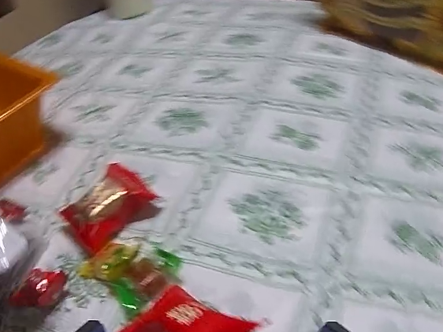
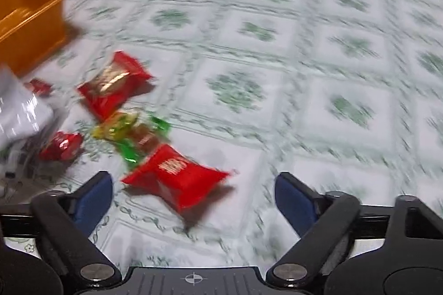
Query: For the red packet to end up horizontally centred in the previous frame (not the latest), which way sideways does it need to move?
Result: Right
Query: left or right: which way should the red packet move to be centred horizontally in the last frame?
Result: Right
